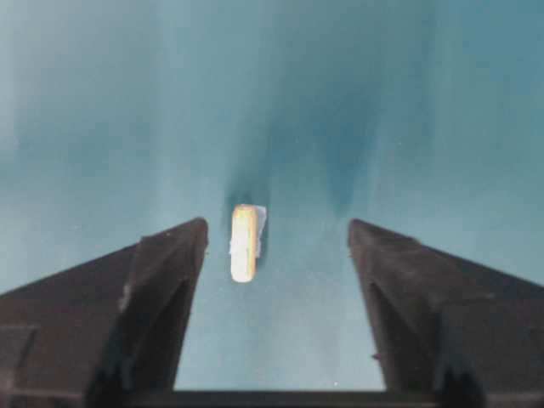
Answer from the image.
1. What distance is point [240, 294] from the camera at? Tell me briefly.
From the viewpoint of this photo, point [240, 294] is 0.169 m away.
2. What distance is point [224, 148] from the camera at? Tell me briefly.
From the viewpoint of this photo, point [224, 148] is 0.158 m away.
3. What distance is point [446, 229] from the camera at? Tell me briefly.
From the viewpoint of this photo, point [446, 229] is 0.164 m away.
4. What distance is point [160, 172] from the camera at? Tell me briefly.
From the viewpoint of this photo, point [160, 172] is 0.159 m away.
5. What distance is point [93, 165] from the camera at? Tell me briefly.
From the viewpoint of this photo, point [93, 165] is 0.158 m away.
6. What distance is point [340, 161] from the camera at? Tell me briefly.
From the viewpoint of this photo, point [340, 161] is 0.159 m away.
